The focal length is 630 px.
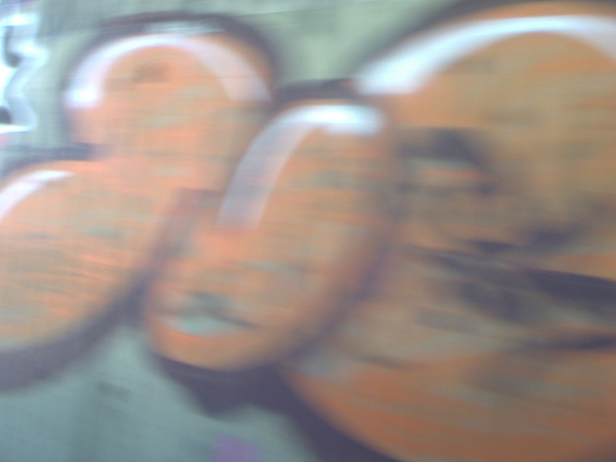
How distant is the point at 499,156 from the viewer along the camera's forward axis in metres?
1.56

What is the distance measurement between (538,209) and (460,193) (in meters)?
0.19

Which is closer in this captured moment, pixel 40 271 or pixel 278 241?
pixel 278 241

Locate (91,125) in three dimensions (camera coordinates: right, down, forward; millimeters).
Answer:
(-737, -347, 2102)

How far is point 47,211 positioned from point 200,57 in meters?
0.79

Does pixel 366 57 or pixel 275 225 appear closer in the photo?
pixel 366 57

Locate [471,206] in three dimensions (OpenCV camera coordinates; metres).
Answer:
(0.36, -0.05, 1.44)

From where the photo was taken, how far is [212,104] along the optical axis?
186 cm

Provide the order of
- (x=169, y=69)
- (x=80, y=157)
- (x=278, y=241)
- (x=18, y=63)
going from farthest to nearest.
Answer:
(x=18, y=63) → (x=80, y=157) → (x=169, y=69) → (x=278, y=241)

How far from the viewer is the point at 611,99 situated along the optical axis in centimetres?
142

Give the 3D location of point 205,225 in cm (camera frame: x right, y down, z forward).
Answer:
(-31, -2, 186)

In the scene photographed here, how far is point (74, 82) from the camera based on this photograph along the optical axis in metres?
2.17

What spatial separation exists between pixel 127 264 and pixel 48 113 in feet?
2.19

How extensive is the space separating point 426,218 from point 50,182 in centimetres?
140

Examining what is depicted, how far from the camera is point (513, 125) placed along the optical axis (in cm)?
150

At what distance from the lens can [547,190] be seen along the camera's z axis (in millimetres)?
1366

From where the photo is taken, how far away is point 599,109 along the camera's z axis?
1441 mm

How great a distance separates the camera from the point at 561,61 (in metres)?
1.35

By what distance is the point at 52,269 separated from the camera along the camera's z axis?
2152 mm

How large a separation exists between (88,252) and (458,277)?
1253 millimetres

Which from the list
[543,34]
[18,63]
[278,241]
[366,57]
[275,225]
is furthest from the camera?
[18,63]

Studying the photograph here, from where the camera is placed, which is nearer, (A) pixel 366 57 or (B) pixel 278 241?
(A) pixel 366 57

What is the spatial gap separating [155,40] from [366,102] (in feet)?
2.80
